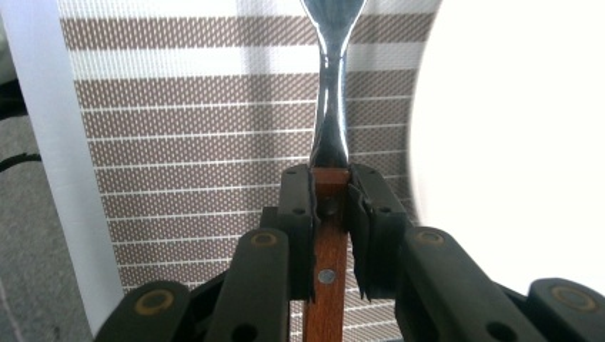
Distance from camera to the handle at pixel <328, 187>: does it exceed 71 mm?
(A) No
(B) Yes
Answer: (B) Yes
Point <149, 43> and the handle at pixel <328, 187>: distance?
(A) 97 mm
(B) 275 mm
(C) 164 mm
Answer: (A) 97 mm
Depth-wise, point <373, 294> or point <149, 43>: which comes first?
(A) point <149, 43>
(B) point <373, 294>
Answer: (B) point <373, 294>
Can you tell if point <217, 34> is closer to the camera than point <236, 194>?
(A) No
(B) Yes
Answer: (B) Yes
